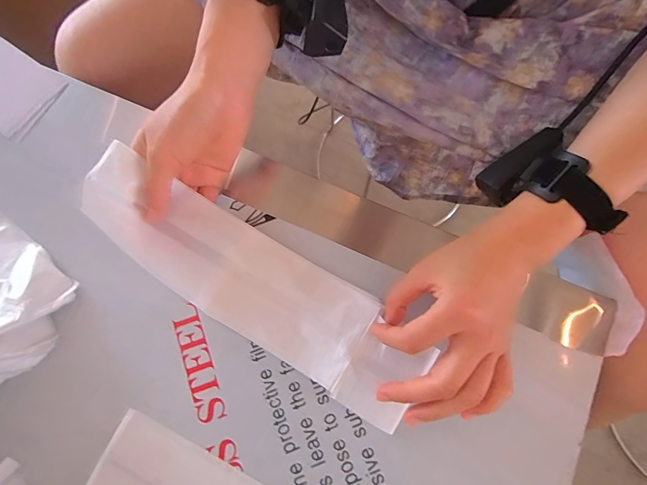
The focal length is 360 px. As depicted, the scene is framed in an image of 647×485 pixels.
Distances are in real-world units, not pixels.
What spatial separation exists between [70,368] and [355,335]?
240mm

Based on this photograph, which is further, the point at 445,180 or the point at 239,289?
the point at 445,180

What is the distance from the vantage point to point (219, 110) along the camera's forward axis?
260mm

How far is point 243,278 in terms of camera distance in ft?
0.977

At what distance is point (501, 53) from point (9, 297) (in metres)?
0.465

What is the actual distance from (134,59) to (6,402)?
0.358m

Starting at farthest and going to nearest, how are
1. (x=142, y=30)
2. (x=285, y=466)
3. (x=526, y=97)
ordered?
(x=142, y=30) > (x=526, y=97) > (x=285, y=466)

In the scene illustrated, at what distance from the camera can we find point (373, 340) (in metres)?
0.282

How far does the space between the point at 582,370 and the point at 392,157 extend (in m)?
0.315

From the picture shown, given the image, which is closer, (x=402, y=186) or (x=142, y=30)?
(x=142, y=30)

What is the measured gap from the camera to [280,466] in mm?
274

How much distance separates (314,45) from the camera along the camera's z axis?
26.9cm

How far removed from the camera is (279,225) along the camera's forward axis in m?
0.326

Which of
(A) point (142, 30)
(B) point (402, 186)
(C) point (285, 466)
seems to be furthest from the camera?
(B) point (402, 186)

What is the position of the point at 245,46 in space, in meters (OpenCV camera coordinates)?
(-0.057, -0.143, 0.260)

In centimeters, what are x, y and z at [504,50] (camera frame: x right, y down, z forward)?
(16.2, -17.2, 31.9)

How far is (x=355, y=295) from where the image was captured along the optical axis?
29.6 cm

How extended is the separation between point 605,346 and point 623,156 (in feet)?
0.504

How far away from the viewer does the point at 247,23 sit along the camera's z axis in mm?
257

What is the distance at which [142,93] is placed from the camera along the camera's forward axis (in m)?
0.428

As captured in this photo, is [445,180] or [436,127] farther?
[445,180]

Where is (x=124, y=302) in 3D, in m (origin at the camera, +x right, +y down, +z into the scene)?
(-0.183, 0.055, 0.328)

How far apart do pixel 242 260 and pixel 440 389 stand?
17.8 centimetres
